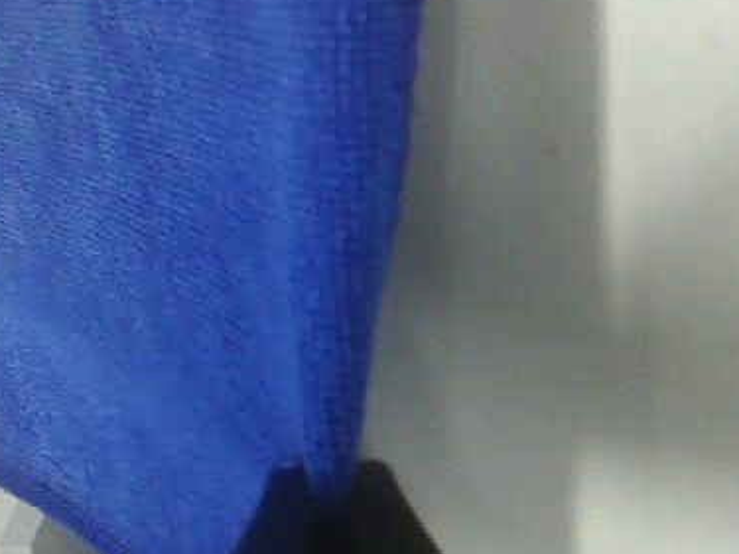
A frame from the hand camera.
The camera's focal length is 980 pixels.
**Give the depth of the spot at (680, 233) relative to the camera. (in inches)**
Approx. 4.4in

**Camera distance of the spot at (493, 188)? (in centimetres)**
Approx. 12.4cm

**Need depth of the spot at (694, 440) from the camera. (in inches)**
Approx. 4.9in

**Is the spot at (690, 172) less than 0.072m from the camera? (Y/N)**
N

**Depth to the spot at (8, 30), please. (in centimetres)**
Approx. 16.0cm

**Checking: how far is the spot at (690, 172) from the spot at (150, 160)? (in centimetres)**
Approx. 8.0cm

